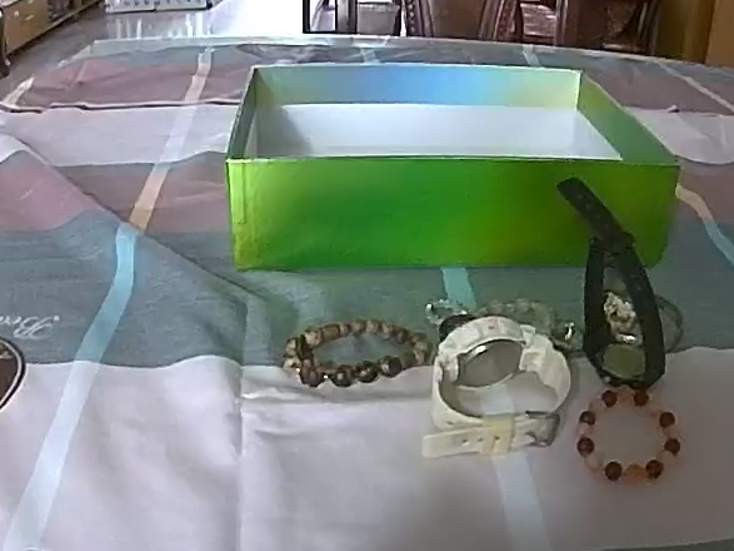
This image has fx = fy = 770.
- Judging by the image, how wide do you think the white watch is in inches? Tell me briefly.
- 2.6 in or so.
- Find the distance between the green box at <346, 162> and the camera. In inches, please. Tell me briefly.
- 16.7 in or so.
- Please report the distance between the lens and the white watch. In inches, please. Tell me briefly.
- The depth is 14.7 in.
